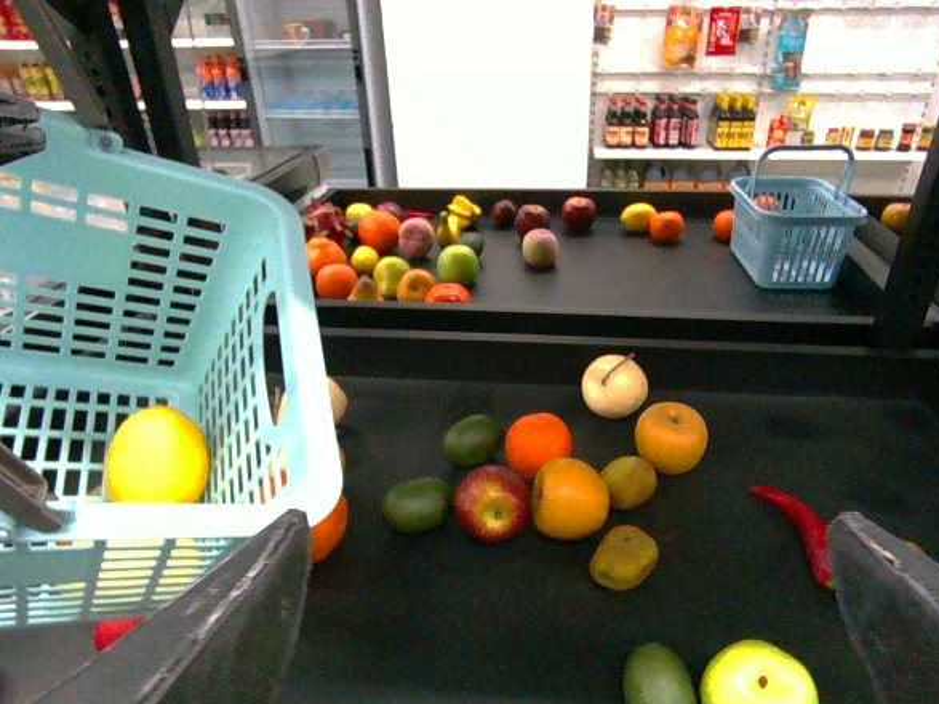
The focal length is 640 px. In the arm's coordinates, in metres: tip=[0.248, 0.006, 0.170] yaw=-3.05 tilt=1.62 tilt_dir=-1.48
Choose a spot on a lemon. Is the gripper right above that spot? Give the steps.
Lemon: at (157, 455)
Where the gripper would land: below the picture
Offset right in the picture ≈ -0.266 m
Offset up in the picture ≈ 0.297 m
Picture right, in the arm's axes = (cos(yaw), sin(yaw)) = (cos(-3.05), sin(-3.05)) = (-0.996, -0.091)
Picture up, in the arm's axes = (-sin(yaw), cos(yaw)) = (0.091, -0.996)
Move = offset right × picture right + offset up × picture up = -0.266 × (-0.996, -0.091) + 0.297 × (0.091, -0.996) = (0.292, -0.272) m
Target = tip + move = (0.248, 0.006) + (0.292, -0.272) = (0.540, -0.266) m
Distance to move = √(0.292² + (-0.272)²) = 0.399 m
Lined up (within 0.02 m)? 0.399 ≥ 0.02, so no
